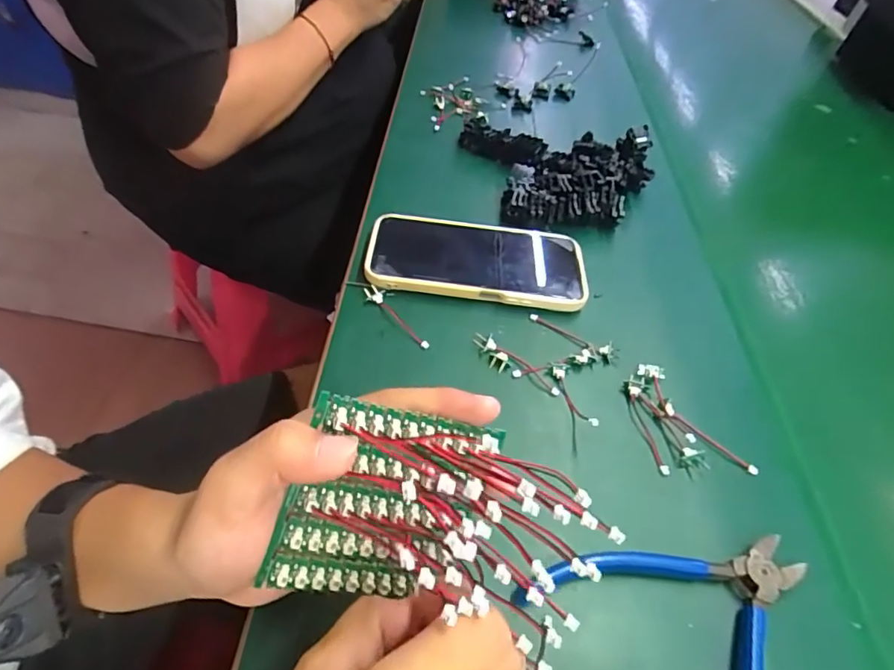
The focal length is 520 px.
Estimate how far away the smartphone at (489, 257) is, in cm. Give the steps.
Edge pixels: (367, 248), (586, 276)
Physical span across the line of sight ≈ 17.8 cm
Span in pixels = sqrt((586 - 367)^2 + (276 - 248)^2) = 221 px
Depth = focal length * physical span / span in pixels = 520 * 17.8 / 221 = 41.9 cm
